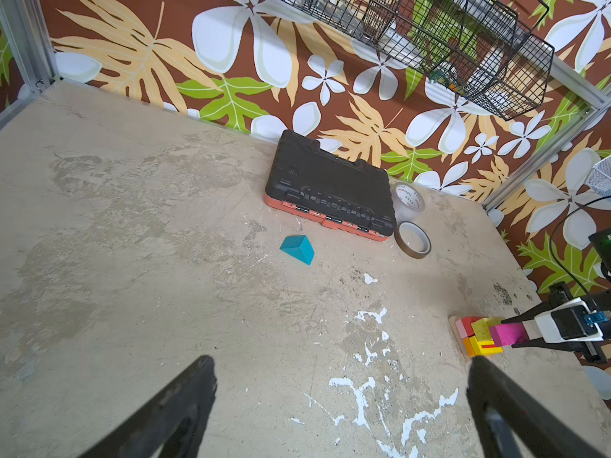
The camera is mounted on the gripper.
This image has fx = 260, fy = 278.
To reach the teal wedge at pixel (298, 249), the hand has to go left.
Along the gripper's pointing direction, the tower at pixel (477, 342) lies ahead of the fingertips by 24.9 cm.
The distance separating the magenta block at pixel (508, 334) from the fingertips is 42.0 cm.
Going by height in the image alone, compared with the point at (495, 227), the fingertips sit lower.
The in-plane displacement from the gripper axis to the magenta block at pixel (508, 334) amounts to 26.5 cm to the right and 23.6 cm down.
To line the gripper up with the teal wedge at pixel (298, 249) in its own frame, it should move 6.7 cm to the left and 13.6 cm down.
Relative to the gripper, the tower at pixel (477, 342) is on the right.
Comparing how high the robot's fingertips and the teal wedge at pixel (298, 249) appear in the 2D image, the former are lower.
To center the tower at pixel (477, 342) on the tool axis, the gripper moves 23.9 cm to the right and 27.9 cm down.
